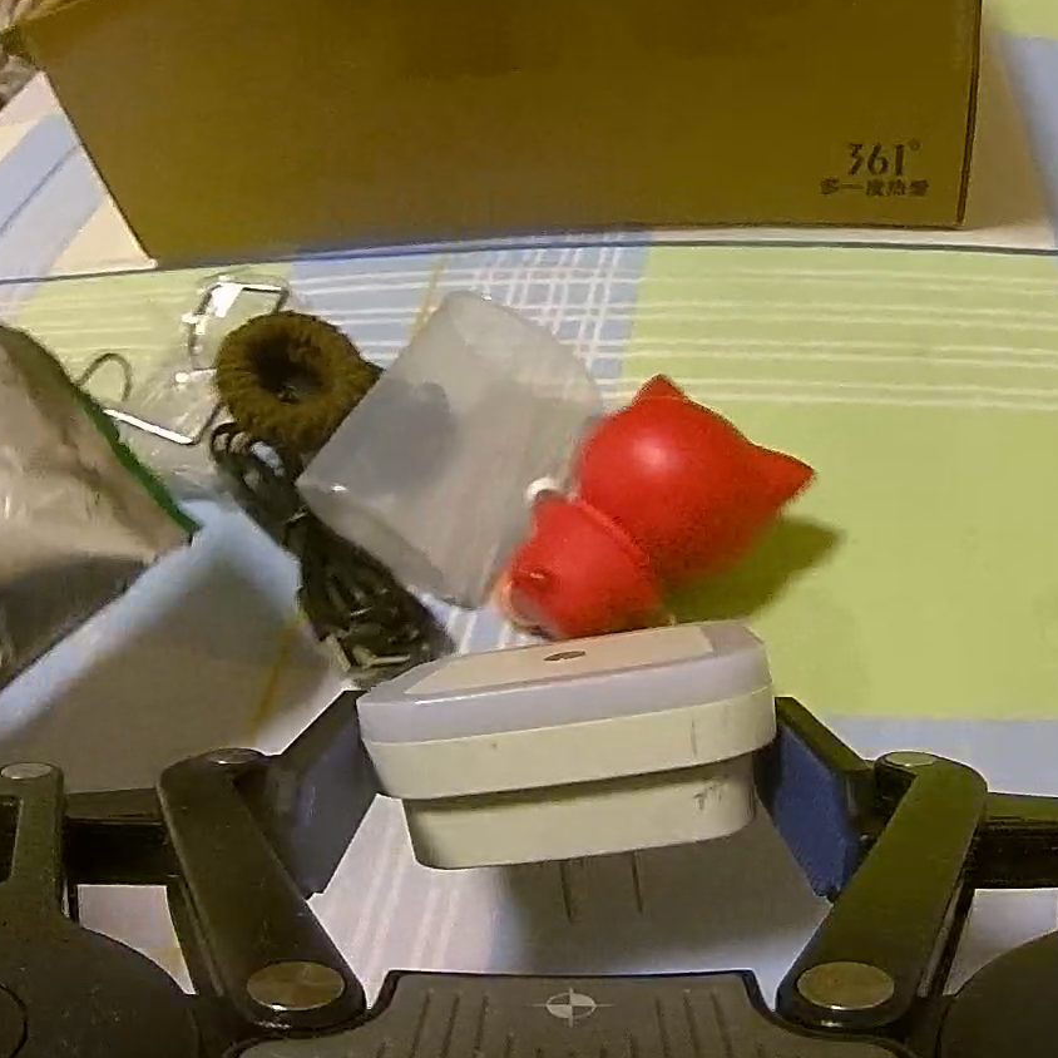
Input: how long the red figurine at (672, 498) is (inches)?
Output: 2.5 inches.
Input: Exceeds 0.8 inches in width: the red figurine at (672, 498)? Return a boolean.
Output: True
Input: How far into the scene is the red figurine at (672, 498), counting from the camera (inches)?
Output: 8.1 inches.
